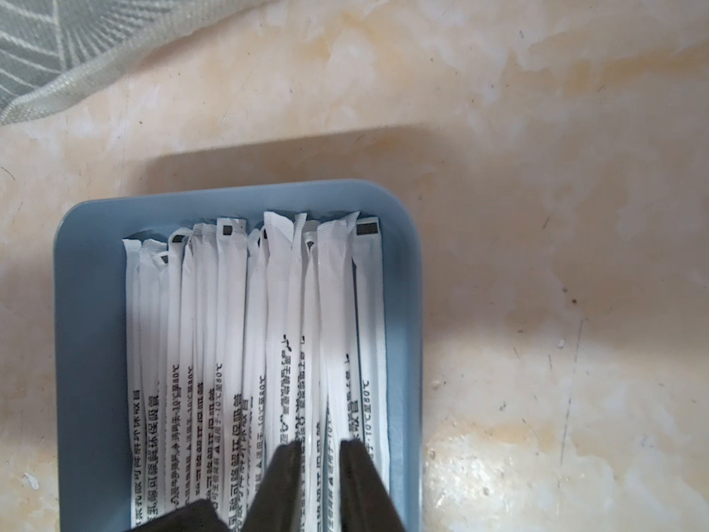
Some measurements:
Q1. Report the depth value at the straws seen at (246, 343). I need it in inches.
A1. 7.1 in from the camera.

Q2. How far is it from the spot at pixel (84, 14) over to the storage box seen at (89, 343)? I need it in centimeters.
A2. Straight line: 15.8 cm.

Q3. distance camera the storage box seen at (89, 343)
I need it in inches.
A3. Roughly 7.3 in from the viewpoint.

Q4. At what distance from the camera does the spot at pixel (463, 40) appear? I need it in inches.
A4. Depth: 6.7 in.

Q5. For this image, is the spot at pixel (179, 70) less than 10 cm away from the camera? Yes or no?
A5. no

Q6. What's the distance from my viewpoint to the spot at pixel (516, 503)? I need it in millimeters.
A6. That's 161 mm.

